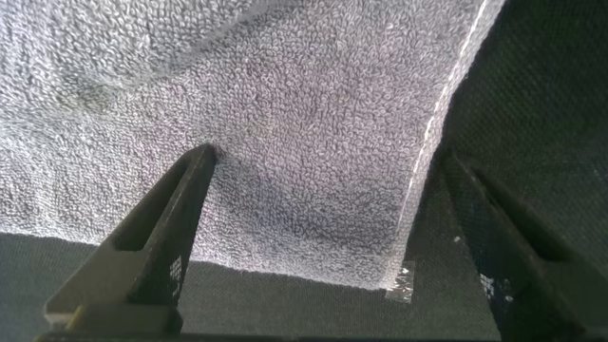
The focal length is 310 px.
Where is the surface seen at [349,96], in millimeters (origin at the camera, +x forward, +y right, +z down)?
(103, 16, -26)

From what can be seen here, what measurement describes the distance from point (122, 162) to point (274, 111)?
7.2 cm

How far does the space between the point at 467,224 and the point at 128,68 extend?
12.7 cm

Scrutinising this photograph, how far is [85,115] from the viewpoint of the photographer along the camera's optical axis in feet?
0.393

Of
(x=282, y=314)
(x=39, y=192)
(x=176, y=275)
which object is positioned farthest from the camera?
(x=282, y=314)

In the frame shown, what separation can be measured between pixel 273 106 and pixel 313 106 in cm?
1.4

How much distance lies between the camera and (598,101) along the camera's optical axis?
0.104m

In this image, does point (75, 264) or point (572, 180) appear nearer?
point (572, 180)

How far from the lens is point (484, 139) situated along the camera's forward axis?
117 millimetres

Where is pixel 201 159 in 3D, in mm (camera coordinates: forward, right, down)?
(106, -34, -5)

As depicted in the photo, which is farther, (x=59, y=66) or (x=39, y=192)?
(x=39, y=192)

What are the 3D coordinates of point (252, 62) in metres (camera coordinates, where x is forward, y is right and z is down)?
(0.103, -0.017, -0.038)

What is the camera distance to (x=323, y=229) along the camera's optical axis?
13.0 centimetres

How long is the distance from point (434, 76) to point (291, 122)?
0.160 feet

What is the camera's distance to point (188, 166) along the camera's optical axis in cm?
10.2

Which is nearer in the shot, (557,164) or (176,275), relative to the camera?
(176,275)

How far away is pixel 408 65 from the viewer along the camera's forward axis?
9.5 cm

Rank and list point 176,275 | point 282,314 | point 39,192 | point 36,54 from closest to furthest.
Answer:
point 176,275 → point 36,54 → point 39,192 → point 282,314

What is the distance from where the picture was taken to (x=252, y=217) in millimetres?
132

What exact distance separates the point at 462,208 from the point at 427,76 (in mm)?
46

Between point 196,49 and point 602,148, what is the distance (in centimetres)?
14.9

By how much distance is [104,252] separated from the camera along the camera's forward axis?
72mm

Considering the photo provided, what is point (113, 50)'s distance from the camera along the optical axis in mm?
100
